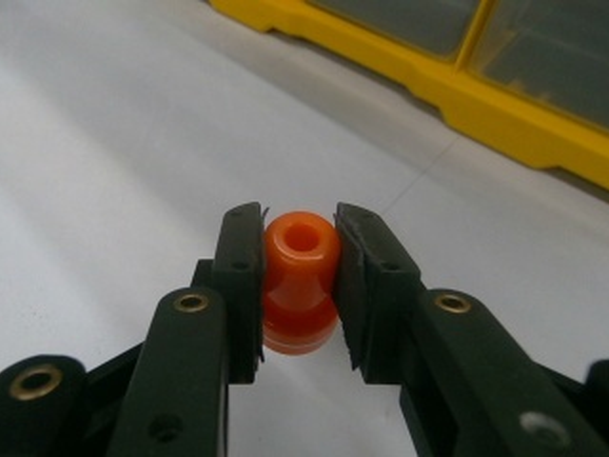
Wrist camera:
**Question:** Calculate the distance from the white table sheet at pixel x=35, y=172 to the surface at x=84, y=438. Answer in cm. Digits only.
**Answer:** 17.9

**Question:** If I drew a straight line from the surface at x=410, y=172 to the surface at x=259, y=79, how long would it be? Answer in cm. Digits only.
**Answer:** 11.0

**Question:** Give an estimate of the distance between the surface at x=391, y=307 and the surface at x=50, y=406. Answer in cm. Digits only.
**Answer:** 5.6

**Question:** Which has more distance from the camera: the surface at x=410, y=172 or the surface at x=391, y=307?
**Answer:** surface at x=410, y=172

**Question:** Is the surface at x=84, y=438 less than 3 centimeters from the camera? True or false?
**Answer:** False.

**Question:** i need the depth for the white table sheet at pixel x=35, y=172
Answer in cm. Digits only.
**Answer:** 19.1

